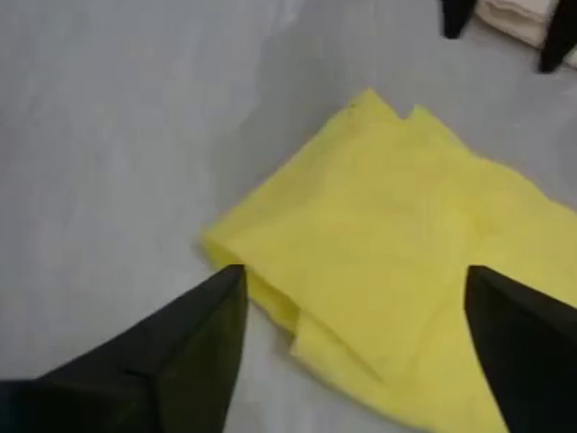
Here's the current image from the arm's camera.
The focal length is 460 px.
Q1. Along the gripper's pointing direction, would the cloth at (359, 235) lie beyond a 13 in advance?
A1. No.

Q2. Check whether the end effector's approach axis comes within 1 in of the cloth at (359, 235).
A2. No.

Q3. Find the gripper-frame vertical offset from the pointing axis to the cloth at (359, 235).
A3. 1.8 in down.

